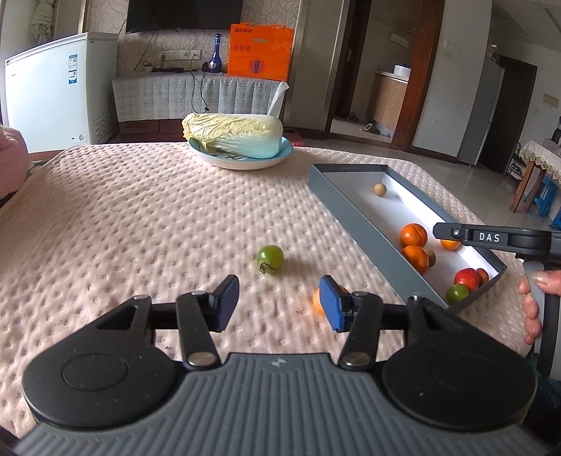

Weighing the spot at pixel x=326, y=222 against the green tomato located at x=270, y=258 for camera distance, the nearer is the green tomato located at x=270, y=258.
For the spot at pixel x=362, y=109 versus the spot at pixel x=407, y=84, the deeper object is the spot at pixel x=362, y=109.
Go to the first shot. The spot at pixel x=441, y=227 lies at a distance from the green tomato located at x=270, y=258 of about 22.5 centimetres.
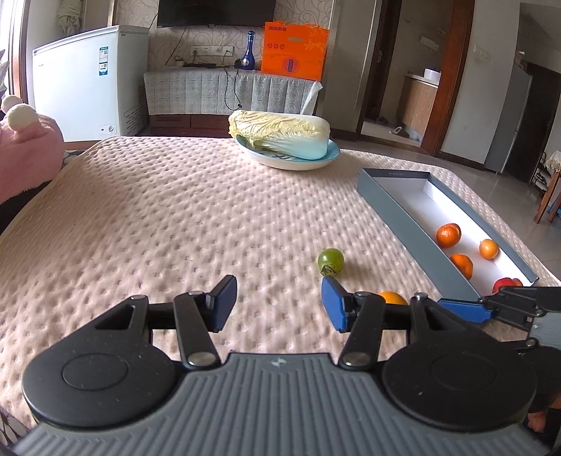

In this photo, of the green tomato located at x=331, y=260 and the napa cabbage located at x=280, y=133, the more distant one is the napa cabbage.
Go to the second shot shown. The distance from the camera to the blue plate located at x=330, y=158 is 45.5 centimetres.
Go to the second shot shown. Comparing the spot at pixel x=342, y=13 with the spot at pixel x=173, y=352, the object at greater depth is the spot at pixel x=342, y=13.
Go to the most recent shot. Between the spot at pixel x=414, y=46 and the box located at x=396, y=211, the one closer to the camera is the box located at x=396, y=211.
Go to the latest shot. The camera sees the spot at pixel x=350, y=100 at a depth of 202.5 centimetres.
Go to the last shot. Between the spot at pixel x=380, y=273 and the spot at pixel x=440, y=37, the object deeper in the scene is the spot at pixel x=440, y=37.
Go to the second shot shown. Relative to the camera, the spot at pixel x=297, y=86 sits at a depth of 157.4 centimetres.
